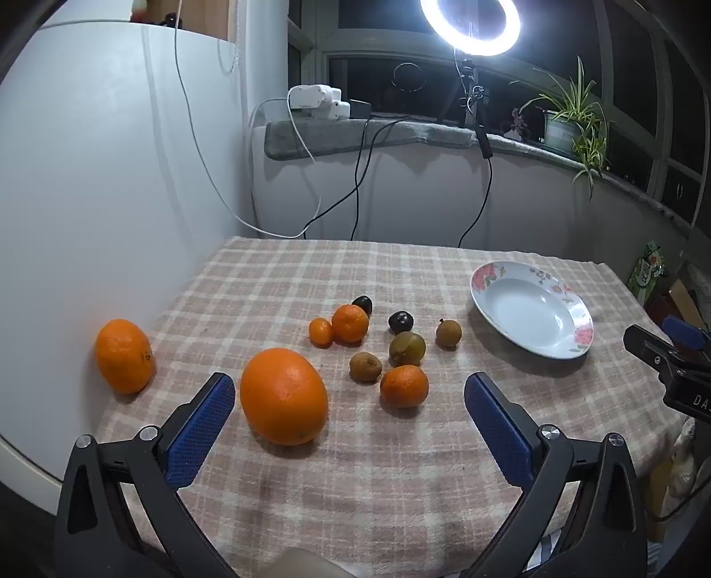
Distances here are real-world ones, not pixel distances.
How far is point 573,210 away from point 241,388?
30.28 inches

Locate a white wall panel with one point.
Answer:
(111, 178)

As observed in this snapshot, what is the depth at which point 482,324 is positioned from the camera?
29.2 centimetres

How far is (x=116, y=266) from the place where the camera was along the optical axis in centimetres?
21.7

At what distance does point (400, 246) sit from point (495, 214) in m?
0.29

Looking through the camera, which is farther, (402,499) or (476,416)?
(402,499)

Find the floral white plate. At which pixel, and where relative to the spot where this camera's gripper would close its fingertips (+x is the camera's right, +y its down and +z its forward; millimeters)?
(565, 342), offset (251, 19, 111)

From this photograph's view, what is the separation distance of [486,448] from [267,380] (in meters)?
0.18

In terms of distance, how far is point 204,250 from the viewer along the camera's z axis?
1.326 ft

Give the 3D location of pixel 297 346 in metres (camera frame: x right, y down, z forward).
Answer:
(-0.052, 0.051, 0.268)

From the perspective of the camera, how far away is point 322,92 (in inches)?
16.14

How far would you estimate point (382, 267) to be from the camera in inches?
14.97

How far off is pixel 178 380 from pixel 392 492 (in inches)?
8.57

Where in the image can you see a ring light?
[470,27]

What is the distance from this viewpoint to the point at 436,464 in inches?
6.66

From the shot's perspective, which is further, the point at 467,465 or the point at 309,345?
the point at 309,345

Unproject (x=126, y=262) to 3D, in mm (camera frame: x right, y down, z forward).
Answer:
(-256, -38, 234)

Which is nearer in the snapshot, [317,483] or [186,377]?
[317,483]

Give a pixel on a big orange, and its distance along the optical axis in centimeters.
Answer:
(284,397), 16.2 centimeters

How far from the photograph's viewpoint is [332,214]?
1.922 feet

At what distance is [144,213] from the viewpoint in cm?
25.3
